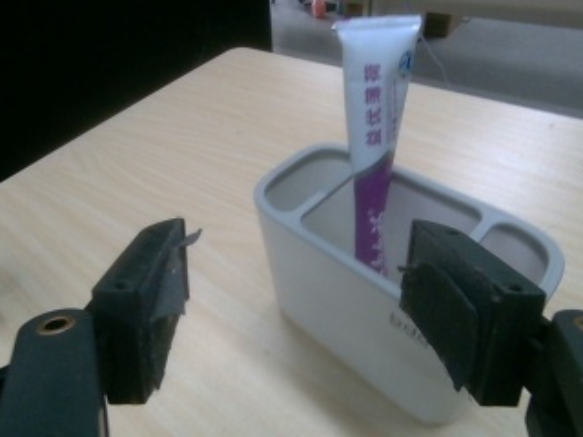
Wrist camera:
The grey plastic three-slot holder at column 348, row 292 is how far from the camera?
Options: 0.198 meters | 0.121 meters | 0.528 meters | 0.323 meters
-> 0.198 meters
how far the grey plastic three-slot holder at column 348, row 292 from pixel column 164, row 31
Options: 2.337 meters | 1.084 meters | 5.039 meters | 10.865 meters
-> 1.084 meters
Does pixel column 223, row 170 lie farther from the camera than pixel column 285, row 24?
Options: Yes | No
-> No
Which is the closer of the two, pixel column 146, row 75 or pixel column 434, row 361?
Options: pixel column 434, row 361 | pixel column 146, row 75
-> pixel column 434, row 361
